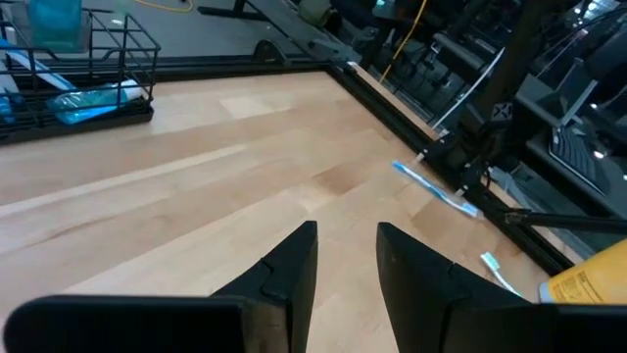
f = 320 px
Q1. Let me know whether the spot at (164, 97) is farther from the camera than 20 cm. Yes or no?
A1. Yes

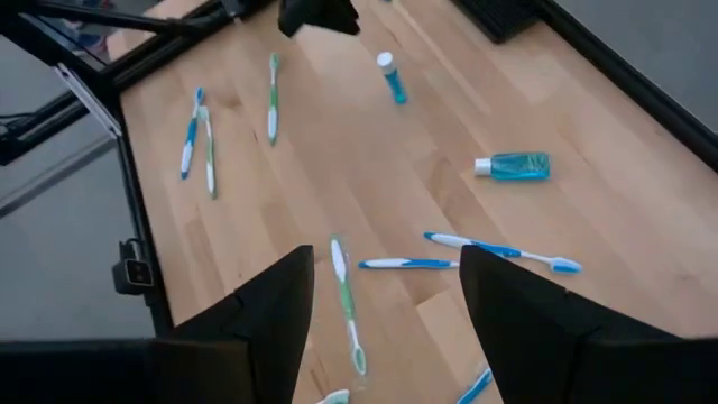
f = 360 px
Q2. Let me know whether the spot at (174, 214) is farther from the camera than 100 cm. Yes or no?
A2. No

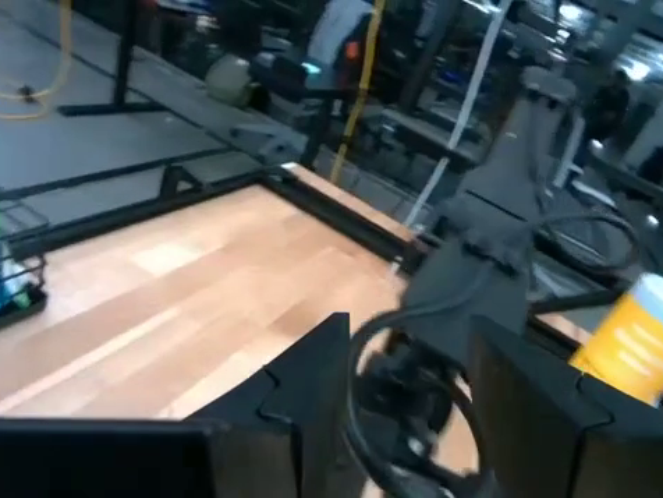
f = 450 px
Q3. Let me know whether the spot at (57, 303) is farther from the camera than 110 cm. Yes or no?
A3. No

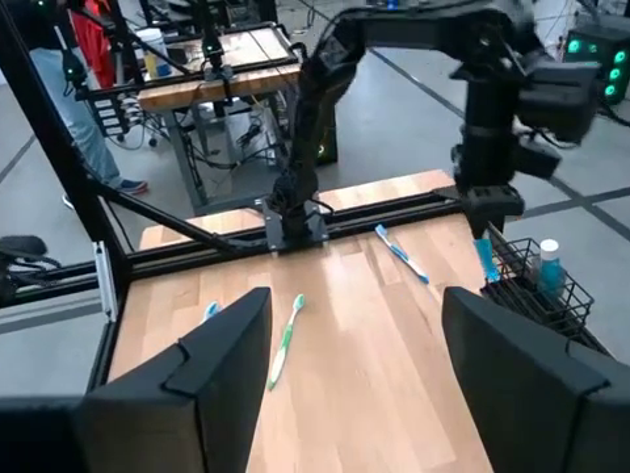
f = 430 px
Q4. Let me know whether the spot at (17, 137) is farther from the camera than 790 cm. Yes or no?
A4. No

